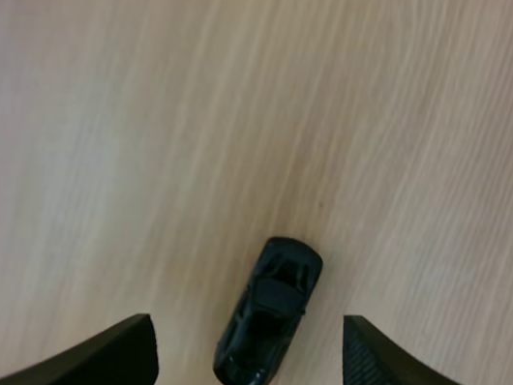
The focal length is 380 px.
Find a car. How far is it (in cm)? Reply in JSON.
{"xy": [267, 315], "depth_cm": 16.0}
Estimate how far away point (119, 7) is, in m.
0.164
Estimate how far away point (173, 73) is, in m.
0.167
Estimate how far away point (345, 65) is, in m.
0.168
